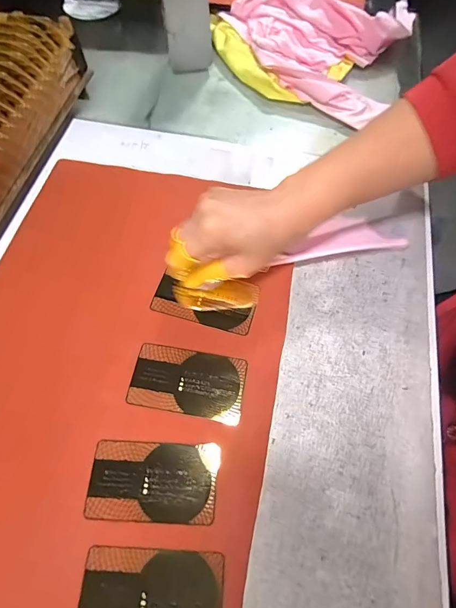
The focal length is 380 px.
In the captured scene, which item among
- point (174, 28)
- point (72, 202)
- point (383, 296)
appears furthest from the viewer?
point (174, 28)

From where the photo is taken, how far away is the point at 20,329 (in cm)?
36.4

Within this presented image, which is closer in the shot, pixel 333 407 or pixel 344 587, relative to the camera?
pixel 344 587

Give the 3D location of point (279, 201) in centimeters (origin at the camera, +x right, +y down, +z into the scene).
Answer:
(4.0, -8.0, 28.8)

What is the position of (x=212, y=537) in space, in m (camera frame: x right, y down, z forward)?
(-0.010, 0.149, 0.248)

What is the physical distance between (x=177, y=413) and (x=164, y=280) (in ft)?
0.373

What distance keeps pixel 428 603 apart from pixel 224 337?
8.43 inches

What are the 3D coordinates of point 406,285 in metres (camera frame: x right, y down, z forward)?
(0.161, -0.017, 0.335)

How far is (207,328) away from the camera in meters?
0.310

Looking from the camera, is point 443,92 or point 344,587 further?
point 443,92

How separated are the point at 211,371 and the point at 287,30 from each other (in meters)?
0.448

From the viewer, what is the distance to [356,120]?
428mm

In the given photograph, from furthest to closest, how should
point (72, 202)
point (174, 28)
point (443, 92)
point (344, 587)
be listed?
1. point (174, 28)
2. point (72, 202)
3. point (443, 92)
4. point (344, 587)

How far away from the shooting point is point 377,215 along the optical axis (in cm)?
36.8

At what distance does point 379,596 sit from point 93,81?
56.9 centimetres

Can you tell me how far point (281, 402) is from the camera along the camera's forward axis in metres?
0.293

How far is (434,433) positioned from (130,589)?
9.19 inches

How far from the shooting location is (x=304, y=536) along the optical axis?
0.835ft

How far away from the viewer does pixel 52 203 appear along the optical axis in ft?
1.256

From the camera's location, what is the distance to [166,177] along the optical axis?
386mm

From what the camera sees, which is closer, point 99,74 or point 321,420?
point 321,420

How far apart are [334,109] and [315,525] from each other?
422 mm

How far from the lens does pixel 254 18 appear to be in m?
0.482
